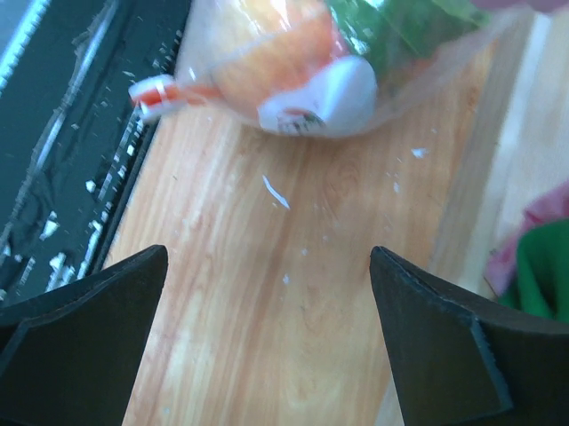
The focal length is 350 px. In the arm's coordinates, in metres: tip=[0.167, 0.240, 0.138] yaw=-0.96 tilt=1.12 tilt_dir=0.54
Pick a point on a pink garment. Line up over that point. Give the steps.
Pink garment: pixel (549, 208)
Spot straight below the gripper: (252, 274)
Offset right in the image ~ 0.209 m
Offset up in the image ~ 0.044 m
Image right, in the arm's axes = (cos(yaw), sin(yaw)) = (cos(-0.96), sin(-0.96)) = (0.574, -0.819)
Image up, in the arm's axes = (-sin(yaw), cos(yaw)) = (0.819, 0.574)
Move = offset right * image right + offset up * image up = 0.209 * (0.574, -0.819) + 0.044 * (0.819, 0.574) = (0.156, -0.146) m
New position = tip + move = (0.167, 0.240) + (0.156, -0.146) = (0.323, 0.094) m
Distance to move = sqrt(0.156**2 + (-0.146)**2) = 0.214 m
Already lined up (within 0.02 m)? 0.214 >= 0.02, so no
